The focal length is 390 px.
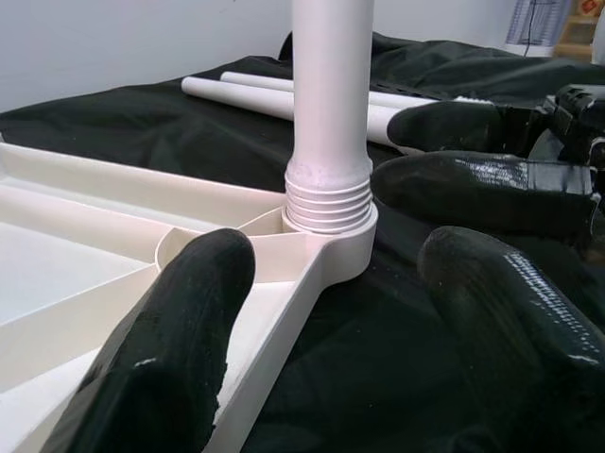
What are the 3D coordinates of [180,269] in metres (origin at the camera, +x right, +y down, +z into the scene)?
(-0.024, 0.008, 0.073)

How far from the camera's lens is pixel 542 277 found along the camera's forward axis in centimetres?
6.8

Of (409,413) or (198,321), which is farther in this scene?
(409,413)

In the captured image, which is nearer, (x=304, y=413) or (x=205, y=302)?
(x=205, y=302)

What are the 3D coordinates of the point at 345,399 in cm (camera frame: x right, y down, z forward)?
(1.8, 8.0, 17.6)

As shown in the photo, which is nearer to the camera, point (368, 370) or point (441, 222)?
point (441, 222)

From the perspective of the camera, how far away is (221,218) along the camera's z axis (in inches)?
10.06

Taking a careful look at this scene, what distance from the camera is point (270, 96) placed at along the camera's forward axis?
430mm

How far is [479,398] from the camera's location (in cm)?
7.4

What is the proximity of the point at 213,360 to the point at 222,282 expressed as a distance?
14mm

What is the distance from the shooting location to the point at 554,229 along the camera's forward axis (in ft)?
0.396

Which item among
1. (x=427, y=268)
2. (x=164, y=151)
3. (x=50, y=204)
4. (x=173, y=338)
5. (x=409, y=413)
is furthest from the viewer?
(x=164, y=151)

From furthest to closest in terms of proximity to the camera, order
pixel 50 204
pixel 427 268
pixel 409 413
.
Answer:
pixel 50 204, pixel 409 413, pixel 427 268

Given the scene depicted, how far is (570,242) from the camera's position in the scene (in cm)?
12.2

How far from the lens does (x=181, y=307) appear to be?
6.4 cm

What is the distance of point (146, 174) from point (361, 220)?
161 millimetres

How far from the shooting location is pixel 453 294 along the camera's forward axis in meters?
0.082

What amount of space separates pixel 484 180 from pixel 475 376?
66mm

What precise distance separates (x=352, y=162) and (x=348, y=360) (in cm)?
9.9

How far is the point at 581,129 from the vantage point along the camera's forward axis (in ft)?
0.439

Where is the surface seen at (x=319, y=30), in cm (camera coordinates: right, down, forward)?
(0.5, -7.8, 15.3)

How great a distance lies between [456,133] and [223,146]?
256 mm
